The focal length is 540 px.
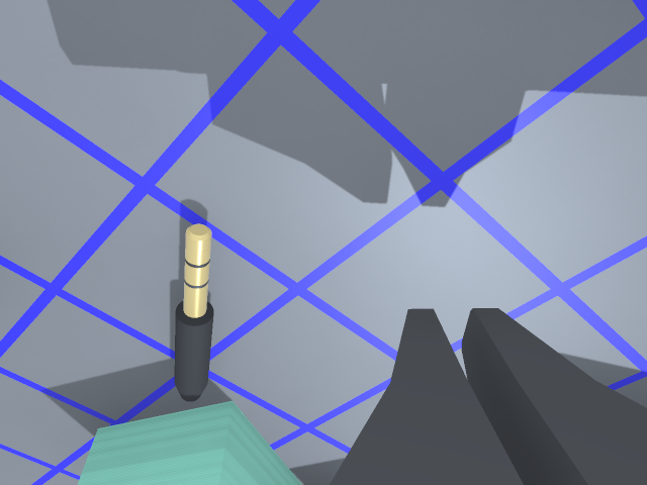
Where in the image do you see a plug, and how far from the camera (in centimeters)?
(194, 317), 14.8 centimeters

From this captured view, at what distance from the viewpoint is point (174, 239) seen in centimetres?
14.1

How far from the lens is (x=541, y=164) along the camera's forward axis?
126 mm

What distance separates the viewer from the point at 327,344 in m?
0.167

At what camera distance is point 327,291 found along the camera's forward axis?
153 mm

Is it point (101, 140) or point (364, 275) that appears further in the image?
point (364, 275)

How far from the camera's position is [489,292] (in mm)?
152

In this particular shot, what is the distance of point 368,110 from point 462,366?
0.306ft

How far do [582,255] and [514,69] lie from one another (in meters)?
0.057

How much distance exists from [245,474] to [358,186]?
0.111m

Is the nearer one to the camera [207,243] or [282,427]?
[207,243]

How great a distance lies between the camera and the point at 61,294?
0.155 meters

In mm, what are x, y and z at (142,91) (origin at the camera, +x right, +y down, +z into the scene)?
(-39, -32, 115)

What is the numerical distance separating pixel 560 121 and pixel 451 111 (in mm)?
23

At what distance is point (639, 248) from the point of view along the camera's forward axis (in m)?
0.141

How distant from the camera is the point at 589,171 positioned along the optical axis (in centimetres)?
12.7

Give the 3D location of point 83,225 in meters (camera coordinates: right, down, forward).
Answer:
(-0.063, -0.004, 0.139)
